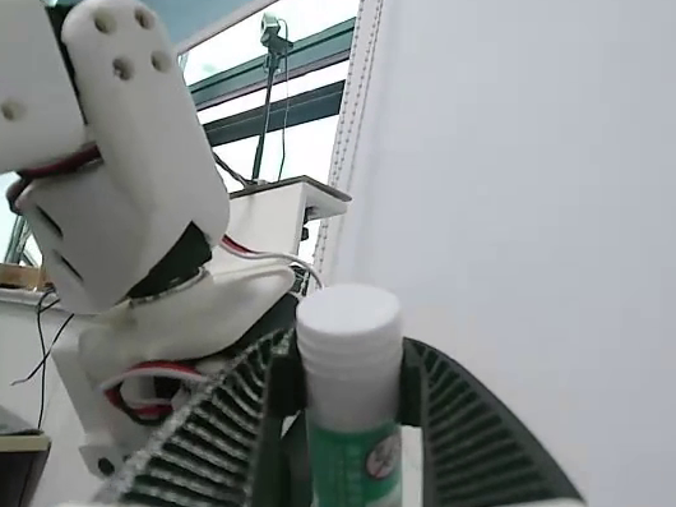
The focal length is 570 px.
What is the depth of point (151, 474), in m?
0.081
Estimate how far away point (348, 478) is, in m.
0.120
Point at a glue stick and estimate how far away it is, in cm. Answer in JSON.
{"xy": [350, 432], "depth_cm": 11.6}
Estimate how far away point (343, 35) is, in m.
1.002
